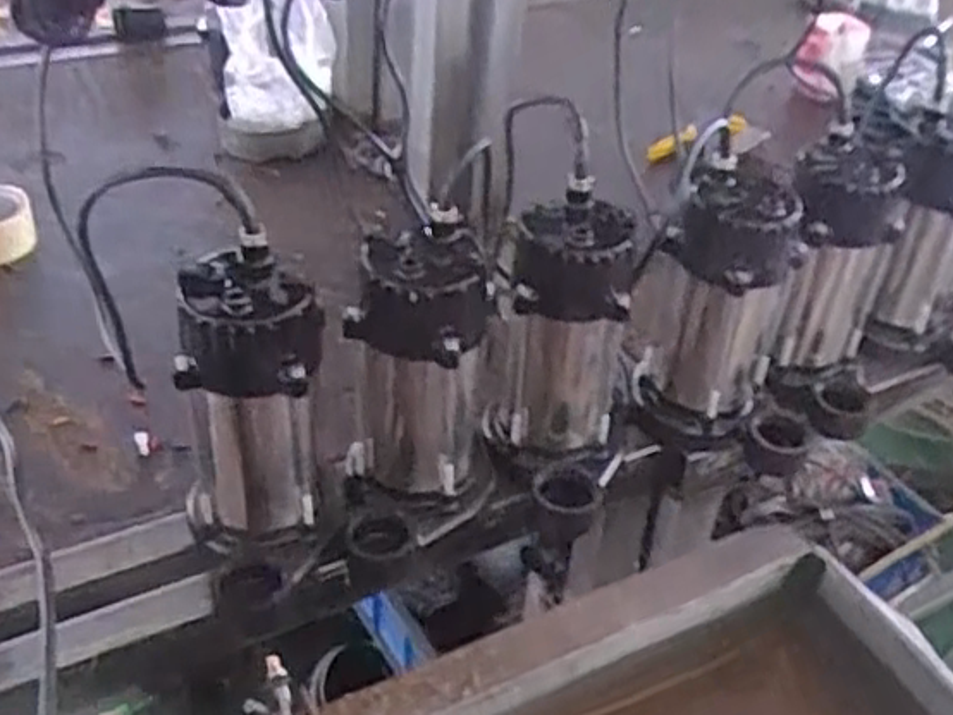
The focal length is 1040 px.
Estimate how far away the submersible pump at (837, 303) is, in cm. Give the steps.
Opposite edges: (858, 130), (815, 425)
True size ~ 26.5 cm
Apparent size = sqrt((858 - 815)**2 + (425 - 130)**2) = 298 px
Distance from the camera = focal length * true size / apparent size = 1040 * 26.5 / 298 = 92.5 cm
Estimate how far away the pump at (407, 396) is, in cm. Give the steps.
Opposite edges: (431, 210), (429, 544)
True size ~ 24.6 cm
Apparent size = sqrt((431 - 429)**2 + (544 - 210)**2) = 334 px
Distance from the camera = focal length * true size / apparent size = 1040 * 24.6 / 334 = 76.6 cm
